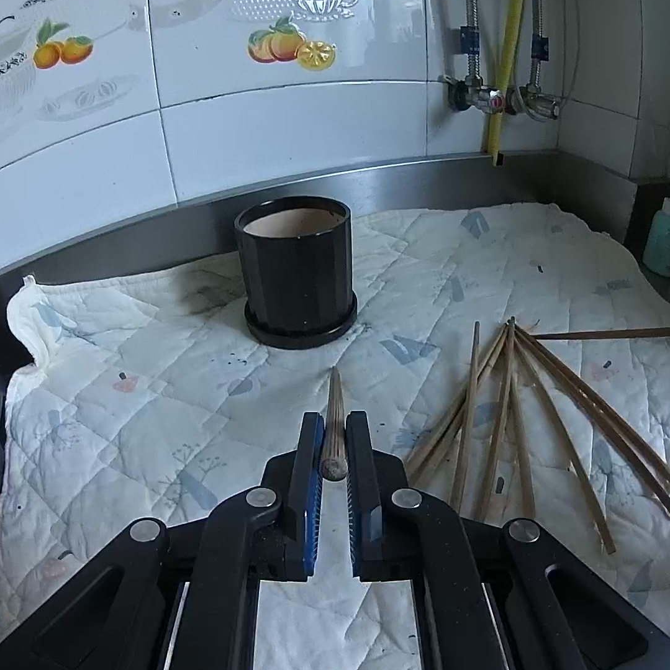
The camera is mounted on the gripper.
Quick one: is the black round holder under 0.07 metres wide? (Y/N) N
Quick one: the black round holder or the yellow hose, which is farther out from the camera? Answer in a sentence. Between the black round holder and the yellow hose, the one that lies farther from the camera is the yellow hose.
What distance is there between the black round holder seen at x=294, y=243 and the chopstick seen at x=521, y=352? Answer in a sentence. The estimated distance from the chopstick seen at x=521, y=352 to the black round holder seen at x=294, y=243 is 0.222 metres.
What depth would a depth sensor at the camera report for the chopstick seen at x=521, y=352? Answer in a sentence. The camera is separated from the chopstick seen at x=521, y=352 by 0.320 metres.
